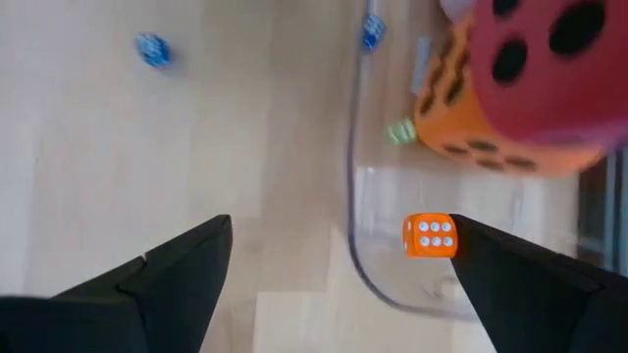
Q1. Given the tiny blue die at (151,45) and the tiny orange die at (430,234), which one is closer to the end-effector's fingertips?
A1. The tiny orange die

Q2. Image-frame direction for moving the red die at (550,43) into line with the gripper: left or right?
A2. Left

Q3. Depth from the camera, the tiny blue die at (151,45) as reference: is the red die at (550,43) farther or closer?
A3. Closer

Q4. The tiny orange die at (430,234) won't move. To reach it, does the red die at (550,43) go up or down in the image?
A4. Down

